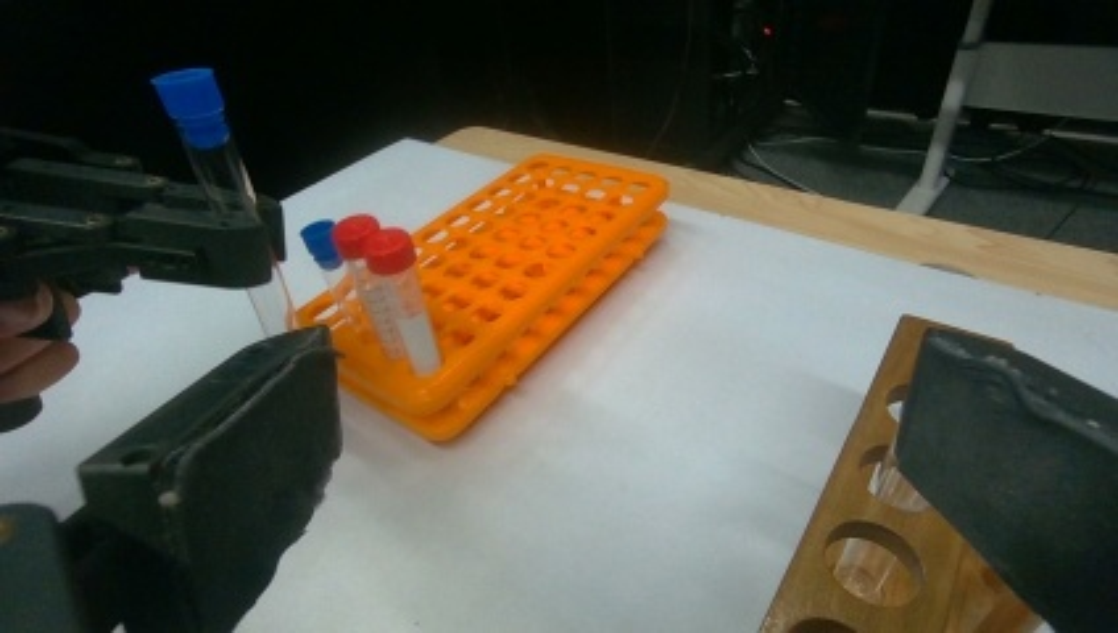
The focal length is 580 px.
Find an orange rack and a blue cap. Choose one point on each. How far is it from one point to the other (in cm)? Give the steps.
Orange rack: pixel (533, 243), depth ≈ 36.5 cm
Blue cap: pixel (188, 88), depth ≈ 16.4 cm
Difference across the image ≈ 9.4 cm
Depth difference = 36.5 - 16.4 = 20.1 cm
Straight-line distance = √(difference across the image² + depth difference²) = √(9.4² + 20.1²) = 22.2 cm
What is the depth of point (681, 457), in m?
0.278
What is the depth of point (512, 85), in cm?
171.4
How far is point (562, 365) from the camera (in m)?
0.339
